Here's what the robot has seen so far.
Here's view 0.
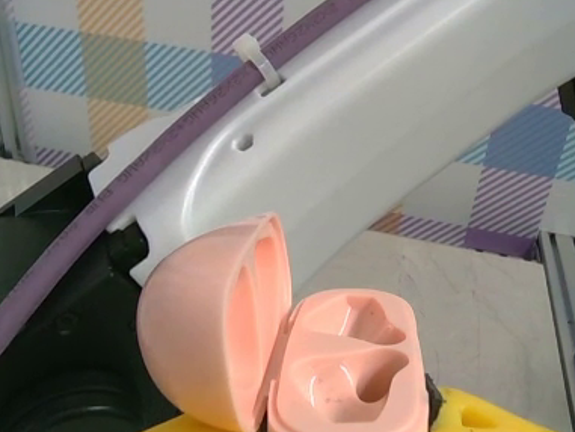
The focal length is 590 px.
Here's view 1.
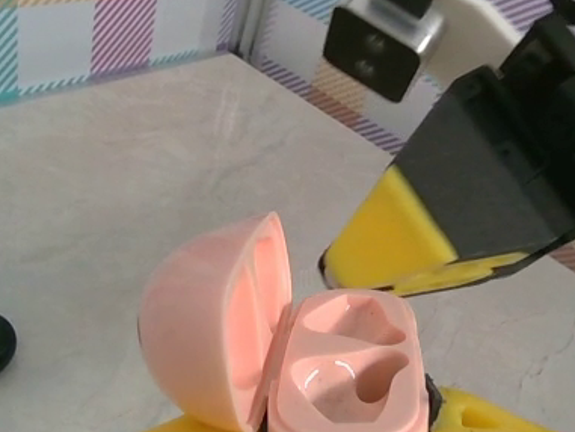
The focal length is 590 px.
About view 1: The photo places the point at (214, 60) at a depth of 79 centimetres.
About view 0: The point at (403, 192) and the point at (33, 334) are 11 centimetres apart.
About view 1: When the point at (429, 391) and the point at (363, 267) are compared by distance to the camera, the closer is the point at (429, 391).
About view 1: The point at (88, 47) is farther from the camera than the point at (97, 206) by 16 centimetres.
